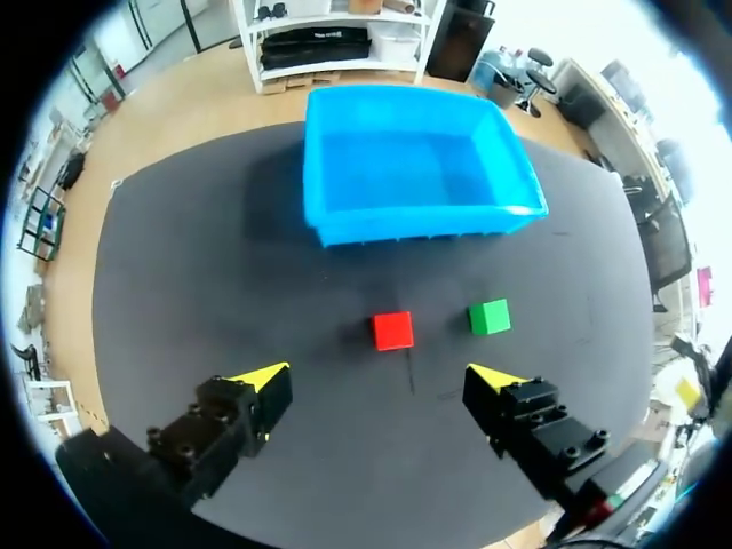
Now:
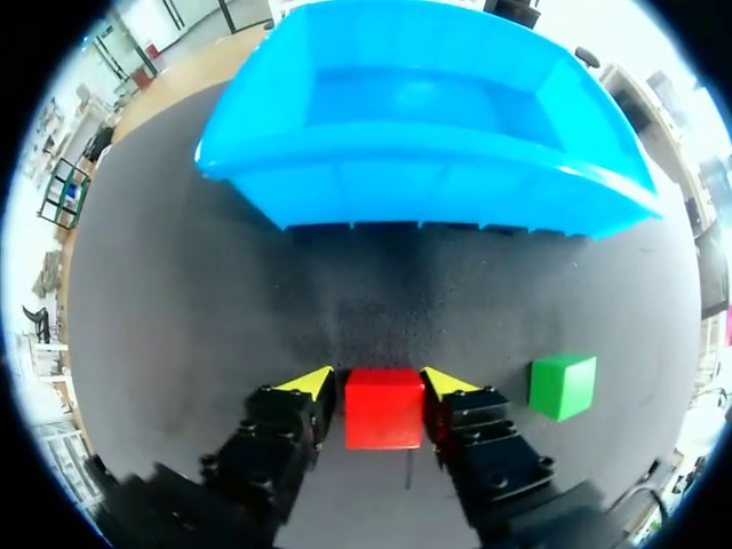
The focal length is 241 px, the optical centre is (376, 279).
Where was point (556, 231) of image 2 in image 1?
[476, 233]
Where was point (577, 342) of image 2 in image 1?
[497, 293]
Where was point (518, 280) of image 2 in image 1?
[454, 263]
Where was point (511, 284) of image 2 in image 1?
[450, 265]
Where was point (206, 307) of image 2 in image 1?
[280, 295]
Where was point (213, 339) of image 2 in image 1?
[287, 314]
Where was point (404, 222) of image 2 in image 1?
[389, 239]
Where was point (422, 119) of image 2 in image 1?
[395, 174]
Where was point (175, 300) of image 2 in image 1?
[252, 295]
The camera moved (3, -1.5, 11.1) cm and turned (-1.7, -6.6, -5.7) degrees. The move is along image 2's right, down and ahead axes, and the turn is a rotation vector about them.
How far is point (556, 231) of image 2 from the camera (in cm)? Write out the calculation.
Same point in image 1: (476, 233)
Lens distortion: too large to triangulate
Estimated depth ≈ 11.8 cm
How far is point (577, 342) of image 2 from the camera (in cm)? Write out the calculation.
Same point in image 1: (497, 293)
Lens distortion: too large to triangulate
Estimated depth ≈ 11.1 cm
